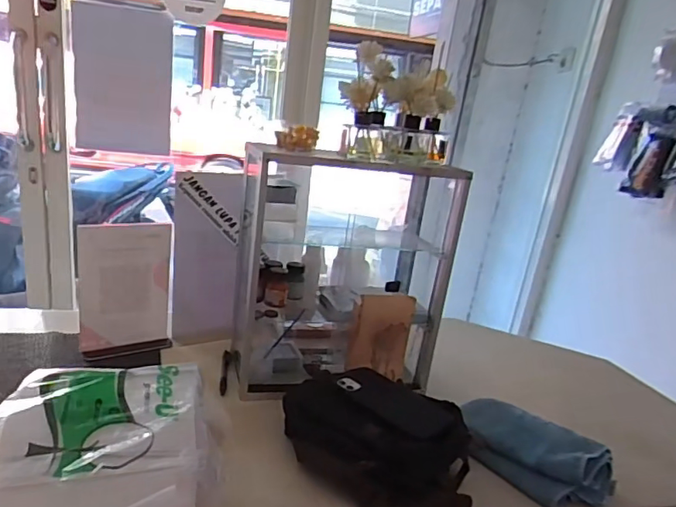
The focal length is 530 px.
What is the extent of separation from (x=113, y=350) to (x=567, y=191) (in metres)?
1.579

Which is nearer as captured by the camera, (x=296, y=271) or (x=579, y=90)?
(x=296, y=271)

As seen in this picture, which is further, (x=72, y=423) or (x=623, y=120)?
(x=623, y=120)

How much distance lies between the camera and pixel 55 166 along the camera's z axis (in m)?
1.545

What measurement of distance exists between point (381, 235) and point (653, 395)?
57.1 centimetres

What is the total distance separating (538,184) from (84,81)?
1571mm

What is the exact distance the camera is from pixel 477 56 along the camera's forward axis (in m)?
2.102

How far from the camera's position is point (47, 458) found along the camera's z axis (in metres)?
0.461

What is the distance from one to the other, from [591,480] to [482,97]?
6.737 feet

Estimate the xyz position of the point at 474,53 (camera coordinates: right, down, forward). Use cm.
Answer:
(50.1, -73.6, 209.5)

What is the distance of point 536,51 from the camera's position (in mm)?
2160

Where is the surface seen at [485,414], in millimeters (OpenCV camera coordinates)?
(206, 228, 746)

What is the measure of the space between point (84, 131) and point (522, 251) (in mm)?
1611

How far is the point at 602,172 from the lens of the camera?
5.441ft

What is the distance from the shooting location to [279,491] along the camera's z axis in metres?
0.583

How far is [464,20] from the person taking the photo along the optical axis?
6.855ft

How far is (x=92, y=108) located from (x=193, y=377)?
1254 mm

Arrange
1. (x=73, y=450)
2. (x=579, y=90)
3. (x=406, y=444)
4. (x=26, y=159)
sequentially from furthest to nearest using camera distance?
(x=579, y=90) > (x=26, y=159) > (x=406, y=444) > (x=73, y=450)

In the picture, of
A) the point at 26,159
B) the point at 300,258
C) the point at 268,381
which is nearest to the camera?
the point at 268,381

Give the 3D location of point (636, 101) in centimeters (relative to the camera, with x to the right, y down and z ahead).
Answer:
(83.1, -42.0, 160.5)

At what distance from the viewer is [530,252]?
2081 millimetres

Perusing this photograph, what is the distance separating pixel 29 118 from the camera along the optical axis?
1493mm

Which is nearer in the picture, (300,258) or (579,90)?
(300,258)
